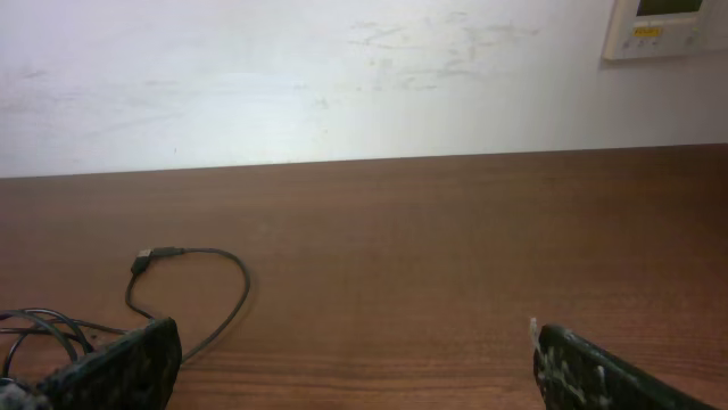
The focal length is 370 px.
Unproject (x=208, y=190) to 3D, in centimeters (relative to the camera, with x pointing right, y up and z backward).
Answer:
(-23.1, 2.1, -56.1)

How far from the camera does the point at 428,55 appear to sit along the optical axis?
1.778 ft

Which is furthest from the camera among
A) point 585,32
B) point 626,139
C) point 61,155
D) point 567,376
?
point 61,155

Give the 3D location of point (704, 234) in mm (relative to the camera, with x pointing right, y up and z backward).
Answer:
(369, -32, -393)

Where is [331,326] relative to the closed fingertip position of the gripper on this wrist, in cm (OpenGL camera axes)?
(-2.5, -7.0, -22.2)

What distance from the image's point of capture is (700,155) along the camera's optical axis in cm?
55.9

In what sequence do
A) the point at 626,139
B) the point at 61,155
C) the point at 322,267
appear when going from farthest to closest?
the point at 61,155 > the point at 626,139 > the point at 322,267

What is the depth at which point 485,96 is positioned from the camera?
1.867 feet

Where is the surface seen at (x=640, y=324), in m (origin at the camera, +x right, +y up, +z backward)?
(0.228, -0.097, -0.297)

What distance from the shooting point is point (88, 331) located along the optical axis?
12.92 inches

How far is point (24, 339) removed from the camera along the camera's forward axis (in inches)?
12.79

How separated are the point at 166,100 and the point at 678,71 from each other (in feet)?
2.569

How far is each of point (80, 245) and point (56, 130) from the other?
0.297m

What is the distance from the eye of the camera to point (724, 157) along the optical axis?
0.546 metres

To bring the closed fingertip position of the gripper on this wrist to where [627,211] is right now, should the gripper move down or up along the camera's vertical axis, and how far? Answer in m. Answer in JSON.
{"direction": "up", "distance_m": 0.027}

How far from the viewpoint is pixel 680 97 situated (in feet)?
1.832

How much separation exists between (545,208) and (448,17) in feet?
0.967

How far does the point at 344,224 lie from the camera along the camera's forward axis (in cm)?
45.3

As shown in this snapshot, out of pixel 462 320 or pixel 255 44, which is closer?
pixel 462 320

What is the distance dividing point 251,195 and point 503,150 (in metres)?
0.409

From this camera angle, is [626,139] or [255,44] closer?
[255,44]

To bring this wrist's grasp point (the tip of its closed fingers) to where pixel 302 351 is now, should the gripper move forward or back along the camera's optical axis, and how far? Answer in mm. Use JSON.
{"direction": "forward", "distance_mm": 201}

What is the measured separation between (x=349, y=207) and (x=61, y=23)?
505mm

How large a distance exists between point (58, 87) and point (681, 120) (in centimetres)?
99.0

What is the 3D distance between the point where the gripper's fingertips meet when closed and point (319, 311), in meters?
0.248

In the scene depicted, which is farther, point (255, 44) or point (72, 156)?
point (72, 156)

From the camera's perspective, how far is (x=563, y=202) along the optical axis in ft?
1.528
